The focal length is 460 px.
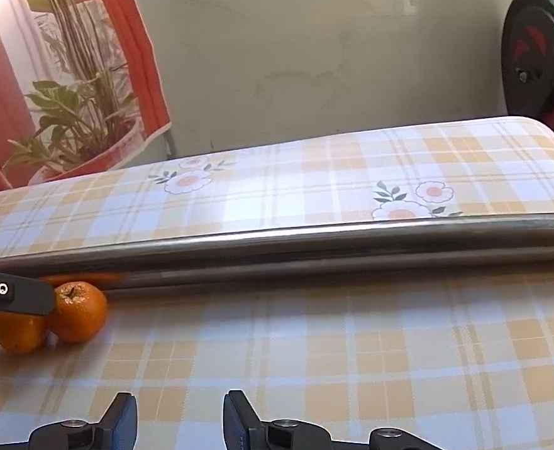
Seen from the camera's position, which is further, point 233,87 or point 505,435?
point 233,87

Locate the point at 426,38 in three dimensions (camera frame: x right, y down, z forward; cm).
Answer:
(44.9, -54.3, 124.6)

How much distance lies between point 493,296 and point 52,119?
955mm

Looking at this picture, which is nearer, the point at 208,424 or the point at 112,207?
the point at 208,424

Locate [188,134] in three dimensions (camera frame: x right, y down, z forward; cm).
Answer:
(-25.2, -27.0, 135.0)

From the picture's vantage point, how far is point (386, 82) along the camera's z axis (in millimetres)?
1330

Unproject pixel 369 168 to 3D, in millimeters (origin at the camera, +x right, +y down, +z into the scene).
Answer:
(71, -44, 355)

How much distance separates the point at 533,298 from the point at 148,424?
211mm

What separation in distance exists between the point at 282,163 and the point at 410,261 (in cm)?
16.4

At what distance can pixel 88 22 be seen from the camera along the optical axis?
947mm

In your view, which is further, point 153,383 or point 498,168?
point 498,168

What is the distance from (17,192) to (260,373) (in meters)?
0.345

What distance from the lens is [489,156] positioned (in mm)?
352

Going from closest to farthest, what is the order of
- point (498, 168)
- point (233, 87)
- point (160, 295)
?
point (160, 295) < point (498, 168) < point (233, 87)

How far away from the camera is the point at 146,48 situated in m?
1.111

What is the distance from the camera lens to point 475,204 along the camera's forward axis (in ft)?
0.990

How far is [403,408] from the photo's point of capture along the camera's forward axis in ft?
0.624

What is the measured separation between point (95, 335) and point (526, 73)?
1.131 m

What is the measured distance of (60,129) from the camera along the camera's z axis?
3.105 feet

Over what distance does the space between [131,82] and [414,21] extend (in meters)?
0.796

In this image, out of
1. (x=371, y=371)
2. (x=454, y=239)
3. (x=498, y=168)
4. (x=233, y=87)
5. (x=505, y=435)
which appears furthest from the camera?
(x=233, y=87)

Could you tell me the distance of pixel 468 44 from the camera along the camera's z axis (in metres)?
1.246

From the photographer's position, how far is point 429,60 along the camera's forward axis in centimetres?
128.4
